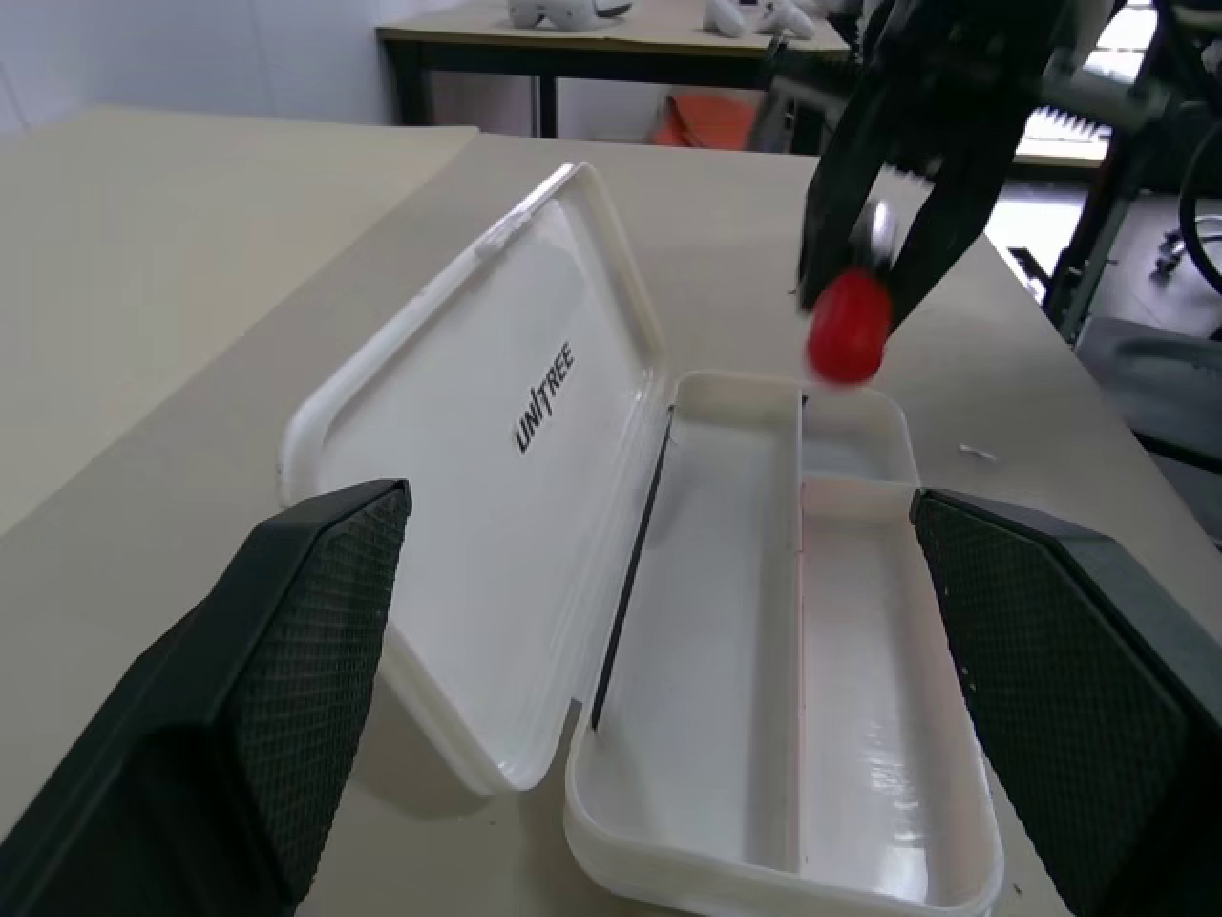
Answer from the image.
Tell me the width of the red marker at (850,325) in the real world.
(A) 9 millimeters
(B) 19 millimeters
B
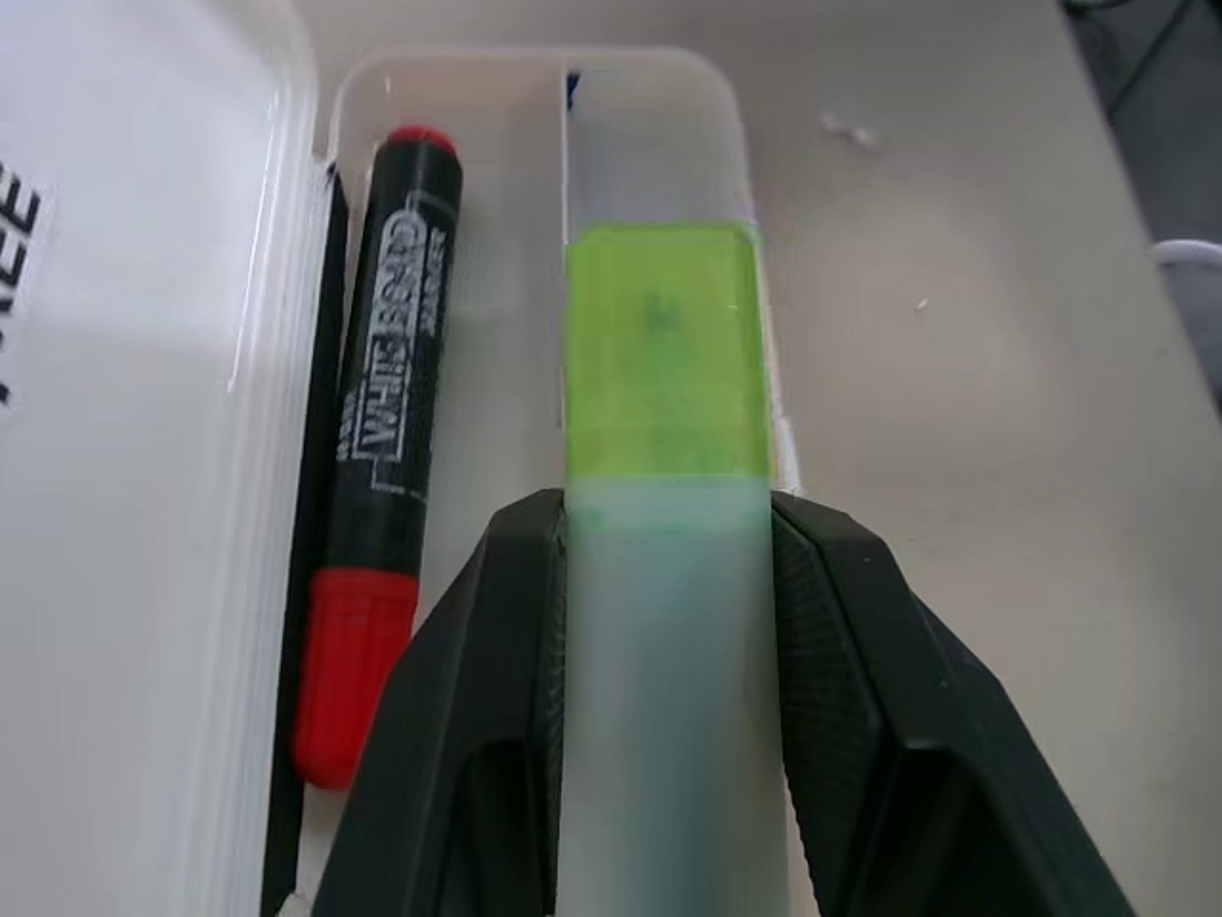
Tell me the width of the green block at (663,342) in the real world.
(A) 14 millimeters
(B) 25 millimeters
B
